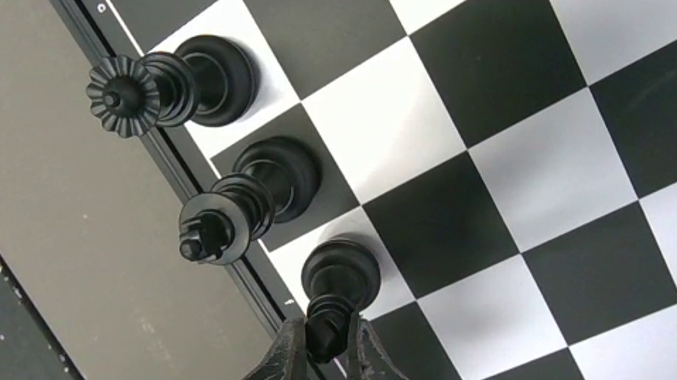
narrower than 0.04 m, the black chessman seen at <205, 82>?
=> yes
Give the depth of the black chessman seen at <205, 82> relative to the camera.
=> about 0.15 m
